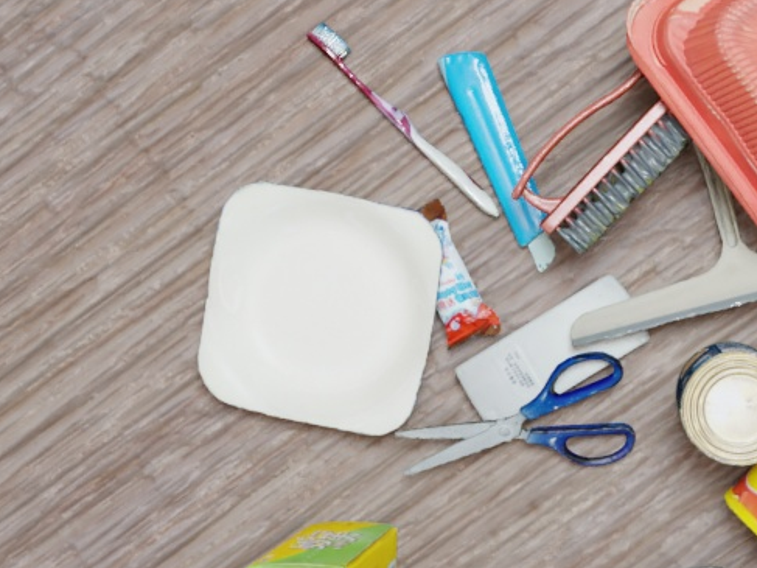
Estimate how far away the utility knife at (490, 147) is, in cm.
100.6
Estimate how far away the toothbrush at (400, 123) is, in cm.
101.0
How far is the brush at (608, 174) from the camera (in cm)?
94.4
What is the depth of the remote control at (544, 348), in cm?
101.0
